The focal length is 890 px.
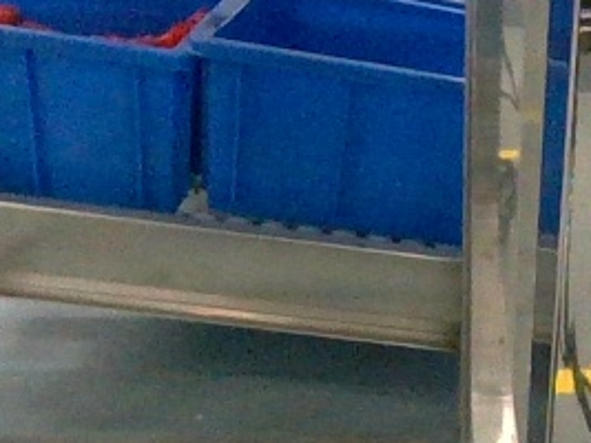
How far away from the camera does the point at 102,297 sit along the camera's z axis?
91.7cm

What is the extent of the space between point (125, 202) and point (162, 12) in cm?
32.9

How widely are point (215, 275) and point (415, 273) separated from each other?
194mm

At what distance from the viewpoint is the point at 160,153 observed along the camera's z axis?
2.915 feet

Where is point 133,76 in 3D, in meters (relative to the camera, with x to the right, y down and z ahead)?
(-0.142, -0.128, 0.856)

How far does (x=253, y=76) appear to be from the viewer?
848 mm

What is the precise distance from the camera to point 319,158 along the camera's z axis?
2.888 feet

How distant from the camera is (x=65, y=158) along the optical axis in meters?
0.90

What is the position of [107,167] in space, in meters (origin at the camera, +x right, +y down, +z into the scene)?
(-0.177, -0.049, 0.901)

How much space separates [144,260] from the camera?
890 millimetres

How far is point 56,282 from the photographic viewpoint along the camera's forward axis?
0.92 meters

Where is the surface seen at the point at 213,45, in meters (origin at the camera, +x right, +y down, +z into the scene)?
(-0.069, -0.154, 0.835)

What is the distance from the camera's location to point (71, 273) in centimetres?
90.6

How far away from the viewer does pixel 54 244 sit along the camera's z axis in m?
0.90
